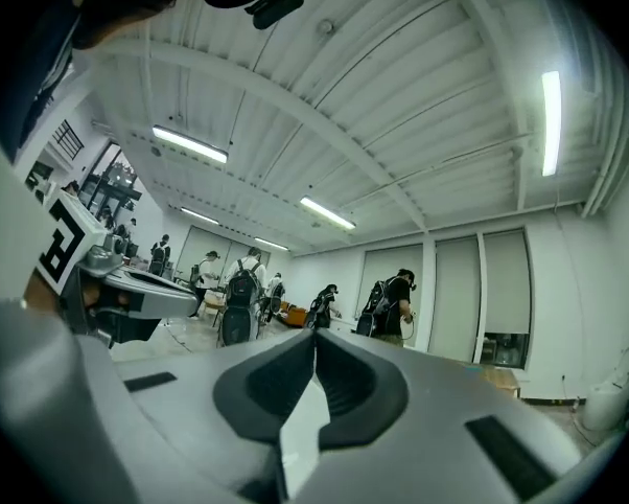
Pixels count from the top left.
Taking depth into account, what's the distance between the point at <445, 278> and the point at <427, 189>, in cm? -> 166.3 cm
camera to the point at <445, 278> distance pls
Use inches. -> 96.1 in
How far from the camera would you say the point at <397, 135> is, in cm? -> 144.4 cm
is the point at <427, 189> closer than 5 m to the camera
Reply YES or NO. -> YES
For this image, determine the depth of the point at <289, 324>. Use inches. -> 196.3 in
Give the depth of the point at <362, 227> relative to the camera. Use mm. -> 3765 mm
